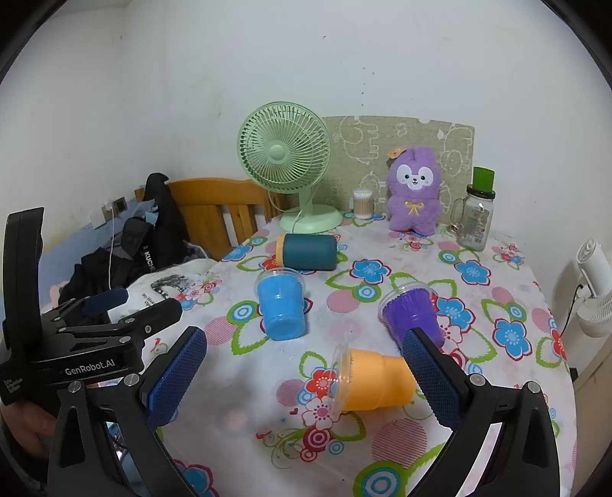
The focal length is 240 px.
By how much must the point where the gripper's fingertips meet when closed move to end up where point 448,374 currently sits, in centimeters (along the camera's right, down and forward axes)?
(5.2, 0.5, -6.1)

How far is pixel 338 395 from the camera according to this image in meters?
0.18

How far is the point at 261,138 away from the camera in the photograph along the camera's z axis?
0.46 metres

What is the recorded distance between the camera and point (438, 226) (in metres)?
0.56

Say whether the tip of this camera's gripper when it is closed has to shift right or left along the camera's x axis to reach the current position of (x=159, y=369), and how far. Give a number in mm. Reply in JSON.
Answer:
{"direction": "left", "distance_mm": 56}

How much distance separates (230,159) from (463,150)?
746 mm

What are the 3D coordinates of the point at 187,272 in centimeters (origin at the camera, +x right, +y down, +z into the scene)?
(-37.2, 3.4, 68.3)

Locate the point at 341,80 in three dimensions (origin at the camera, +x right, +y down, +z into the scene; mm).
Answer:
(99, -486, 487)

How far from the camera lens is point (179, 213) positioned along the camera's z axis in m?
0.95

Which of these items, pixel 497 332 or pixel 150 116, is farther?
pixel 150 116

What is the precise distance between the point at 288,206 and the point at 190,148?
1.634 ft

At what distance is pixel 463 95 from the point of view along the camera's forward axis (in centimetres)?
37.3

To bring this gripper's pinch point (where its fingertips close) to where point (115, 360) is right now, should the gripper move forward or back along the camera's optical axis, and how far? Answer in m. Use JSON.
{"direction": "back", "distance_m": 0.041}

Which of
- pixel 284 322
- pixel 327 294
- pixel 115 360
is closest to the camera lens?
pixel 115 360

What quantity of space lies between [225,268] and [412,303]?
1.234 feet

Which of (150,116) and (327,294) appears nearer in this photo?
(327,294)

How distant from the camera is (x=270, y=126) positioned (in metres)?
0.44

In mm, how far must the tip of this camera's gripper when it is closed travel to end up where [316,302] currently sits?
245

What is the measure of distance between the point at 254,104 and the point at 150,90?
63.9 cm

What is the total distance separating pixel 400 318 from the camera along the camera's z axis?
25.7 cm

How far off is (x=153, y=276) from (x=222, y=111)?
607 millimetres

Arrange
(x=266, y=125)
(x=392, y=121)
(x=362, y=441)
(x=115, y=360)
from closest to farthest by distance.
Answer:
(x=115, y=360)
(x=362, y=441)
(x=266, y=125)
(x=392, y=121)

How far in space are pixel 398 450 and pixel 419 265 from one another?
1.120 ft

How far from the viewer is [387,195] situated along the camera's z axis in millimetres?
619

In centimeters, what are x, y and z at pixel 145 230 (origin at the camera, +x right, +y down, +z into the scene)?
(-64.4, -12.7, 78.9)

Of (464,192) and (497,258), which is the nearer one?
(497,258)

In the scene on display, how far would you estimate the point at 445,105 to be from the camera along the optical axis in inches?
16.33
